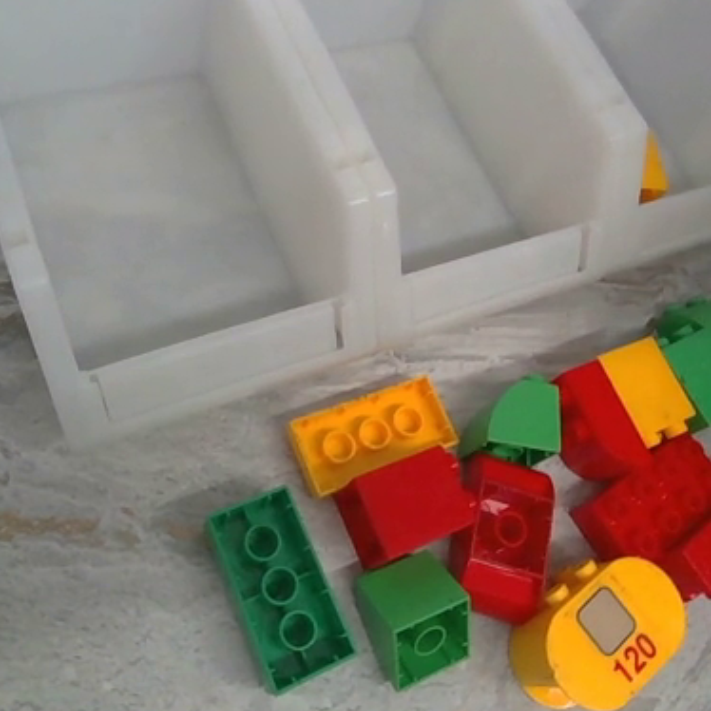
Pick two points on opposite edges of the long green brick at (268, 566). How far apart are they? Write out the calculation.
True span ≈ 6.4 cm
Edge pixels: (242, 503), (313, 675)
Apparent span = √((313 − 242)² + (675 − 503)²) = 186 px
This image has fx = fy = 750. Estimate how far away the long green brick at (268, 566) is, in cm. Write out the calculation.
Depth = focal length × true span / apparent span = 750 × 6.4 / 186 = 25.8 cm
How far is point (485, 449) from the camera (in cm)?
30.3
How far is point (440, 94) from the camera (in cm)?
39.3
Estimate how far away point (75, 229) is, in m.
0.315
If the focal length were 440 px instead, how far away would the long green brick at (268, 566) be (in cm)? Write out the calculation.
Depth = focal length × true span / apparent span = 440 × 6.4 / 186 = 15.1 cm
